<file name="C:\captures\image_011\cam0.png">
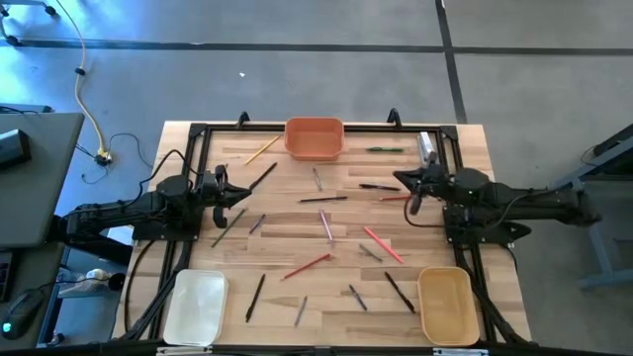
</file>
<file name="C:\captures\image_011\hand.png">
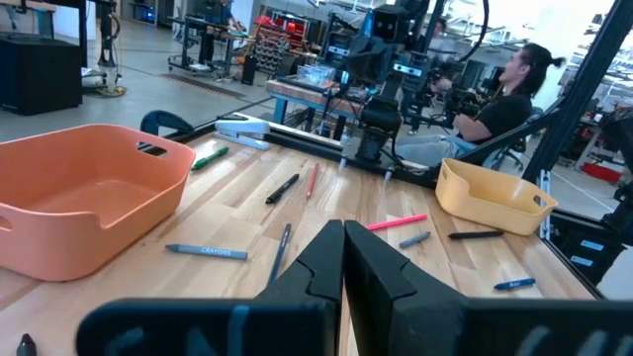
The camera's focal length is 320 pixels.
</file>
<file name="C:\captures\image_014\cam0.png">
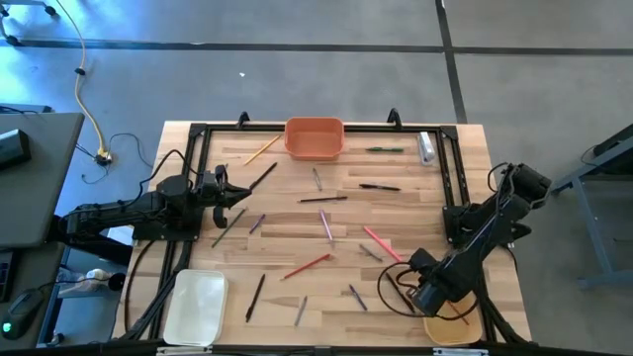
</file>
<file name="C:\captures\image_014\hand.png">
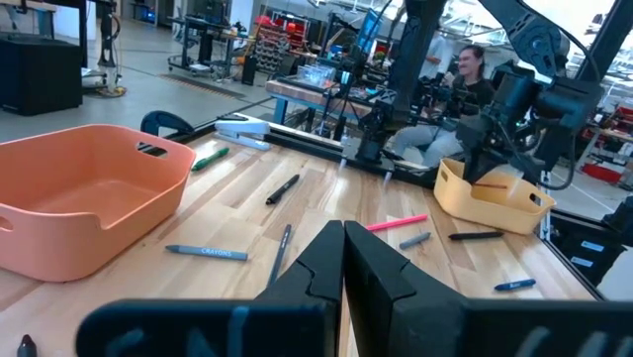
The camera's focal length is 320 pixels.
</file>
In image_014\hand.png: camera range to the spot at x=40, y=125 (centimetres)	260.0
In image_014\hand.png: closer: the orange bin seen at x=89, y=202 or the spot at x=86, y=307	spot at x=86, y=307
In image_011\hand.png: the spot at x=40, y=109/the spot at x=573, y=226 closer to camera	spot at x=573, y=226
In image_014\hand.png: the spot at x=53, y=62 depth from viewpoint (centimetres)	275.3
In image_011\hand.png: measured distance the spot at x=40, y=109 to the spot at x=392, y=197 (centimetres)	340.3
